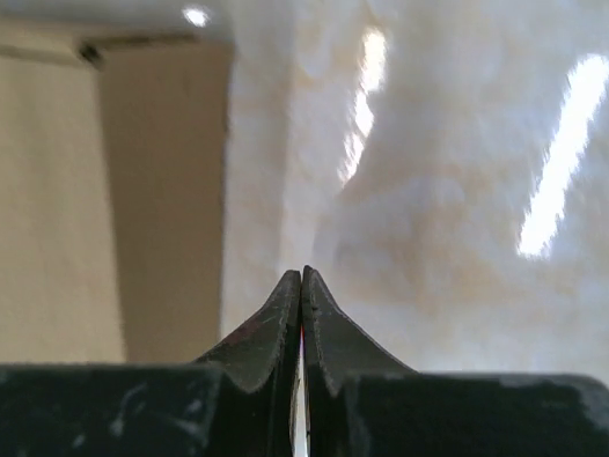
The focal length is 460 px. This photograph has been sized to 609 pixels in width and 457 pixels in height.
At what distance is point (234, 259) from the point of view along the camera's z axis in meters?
0.18

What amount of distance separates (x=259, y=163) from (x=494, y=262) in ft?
0.28

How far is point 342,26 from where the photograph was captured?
131mm

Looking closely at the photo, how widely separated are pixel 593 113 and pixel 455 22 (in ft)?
0.15

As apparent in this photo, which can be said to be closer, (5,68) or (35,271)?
(5,68)

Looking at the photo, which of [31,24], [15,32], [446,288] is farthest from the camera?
[446,288]

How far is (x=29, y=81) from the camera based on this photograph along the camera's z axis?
0.355 ft

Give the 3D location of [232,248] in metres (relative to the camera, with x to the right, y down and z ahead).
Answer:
(-0.028, 0.007, 0.175)

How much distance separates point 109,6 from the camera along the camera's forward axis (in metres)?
0.15

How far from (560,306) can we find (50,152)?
158 millimetres

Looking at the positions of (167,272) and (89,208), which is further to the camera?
(167,272)

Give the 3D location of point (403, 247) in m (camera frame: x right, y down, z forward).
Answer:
(0.034, 0.006, 0.154)

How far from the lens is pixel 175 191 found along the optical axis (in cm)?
14.0

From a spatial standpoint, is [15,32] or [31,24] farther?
[31,24]

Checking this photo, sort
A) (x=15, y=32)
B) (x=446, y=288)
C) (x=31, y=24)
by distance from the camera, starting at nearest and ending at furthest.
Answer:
1. (x=15, y=32)
2. (x=31, y=24)
3. (x=446, y=288)

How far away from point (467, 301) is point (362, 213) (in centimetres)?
4.7

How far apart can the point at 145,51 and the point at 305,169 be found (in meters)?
0.06

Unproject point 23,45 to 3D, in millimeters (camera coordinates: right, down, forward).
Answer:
(-65, -42, 104)

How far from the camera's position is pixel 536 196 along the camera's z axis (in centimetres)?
13.4

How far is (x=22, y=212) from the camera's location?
12.7 centimetres

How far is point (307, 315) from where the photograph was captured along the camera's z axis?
0.341 ft

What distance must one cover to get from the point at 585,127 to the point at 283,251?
0.10 m

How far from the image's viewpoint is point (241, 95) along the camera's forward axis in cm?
14.9
